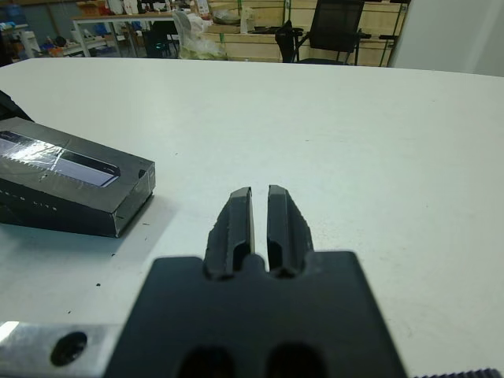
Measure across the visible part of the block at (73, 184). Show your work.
Physical span: about 6.8 cm
Edge pixels: (67, 232), (79, 138)
Span in pixels = sqrt((79 - 67)^2 + (232 - 138)^2) = 95 px
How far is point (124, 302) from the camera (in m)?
0.123
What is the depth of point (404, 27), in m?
2.001
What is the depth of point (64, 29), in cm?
332.4
